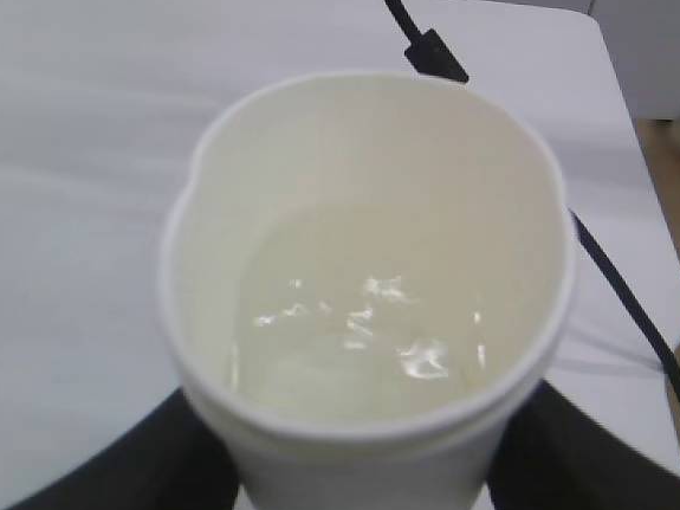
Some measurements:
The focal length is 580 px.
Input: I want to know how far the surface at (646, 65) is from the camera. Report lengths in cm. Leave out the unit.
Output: 146.4
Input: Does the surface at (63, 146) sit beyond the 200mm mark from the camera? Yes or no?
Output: Yes
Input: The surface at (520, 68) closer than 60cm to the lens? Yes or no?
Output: Yes
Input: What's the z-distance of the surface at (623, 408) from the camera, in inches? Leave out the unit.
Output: 9.2
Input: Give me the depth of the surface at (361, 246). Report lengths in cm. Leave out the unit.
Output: 13.9
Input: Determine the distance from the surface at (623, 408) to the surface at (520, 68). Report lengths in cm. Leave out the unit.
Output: 30.1
